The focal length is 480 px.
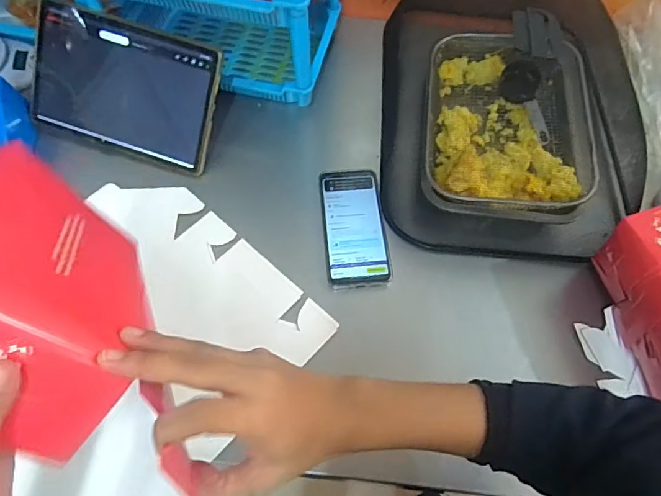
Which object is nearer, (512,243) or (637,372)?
(637,372)

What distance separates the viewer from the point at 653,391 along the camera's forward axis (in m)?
0.505

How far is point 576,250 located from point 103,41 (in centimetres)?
67.2

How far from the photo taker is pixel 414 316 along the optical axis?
0.573 metres

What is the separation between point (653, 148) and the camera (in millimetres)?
646

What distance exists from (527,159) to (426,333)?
27.8 centimetres

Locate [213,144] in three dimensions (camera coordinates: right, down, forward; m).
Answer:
(-0.168, -0.150, 0.696)

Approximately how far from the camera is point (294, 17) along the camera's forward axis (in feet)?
1.846

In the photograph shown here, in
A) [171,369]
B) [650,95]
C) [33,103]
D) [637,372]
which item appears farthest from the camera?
[33,103]

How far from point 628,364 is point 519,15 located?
0.438 meters

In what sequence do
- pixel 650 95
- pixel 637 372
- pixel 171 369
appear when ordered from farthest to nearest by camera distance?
pixel 650 95 > pixel 637 372 > pixel 171 369

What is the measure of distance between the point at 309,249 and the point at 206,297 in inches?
5.36

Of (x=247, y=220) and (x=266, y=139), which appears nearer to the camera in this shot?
(x=247, y=220)

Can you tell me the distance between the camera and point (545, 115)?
68.4cm

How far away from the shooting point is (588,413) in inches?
12.07

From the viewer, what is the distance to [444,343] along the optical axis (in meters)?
0.555

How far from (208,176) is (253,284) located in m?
0.183

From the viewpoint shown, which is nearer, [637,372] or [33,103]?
[637,372]

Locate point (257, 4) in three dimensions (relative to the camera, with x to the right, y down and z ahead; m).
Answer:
(-0.087, -0.290, 0.564)

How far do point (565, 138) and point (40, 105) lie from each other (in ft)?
2.439

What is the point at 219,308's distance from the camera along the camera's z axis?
0.570 metres

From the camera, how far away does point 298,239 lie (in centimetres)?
61.6

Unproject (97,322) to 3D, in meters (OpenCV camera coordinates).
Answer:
(-0.142, 0.045, 0.301)
